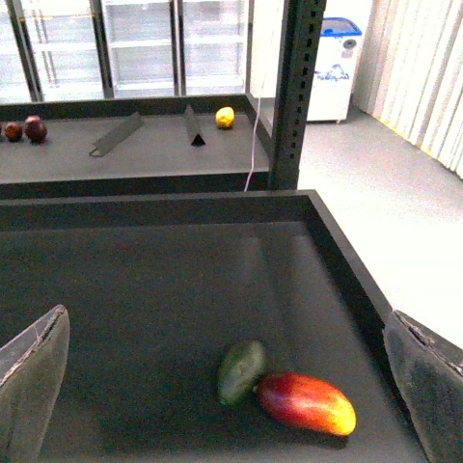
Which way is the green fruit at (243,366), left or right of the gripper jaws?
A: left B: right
B
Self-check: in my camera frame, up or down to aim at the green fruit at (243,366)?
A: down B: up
A
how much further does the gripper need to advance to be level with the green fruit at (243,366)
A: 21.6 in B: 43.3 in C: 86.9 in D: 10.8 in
D
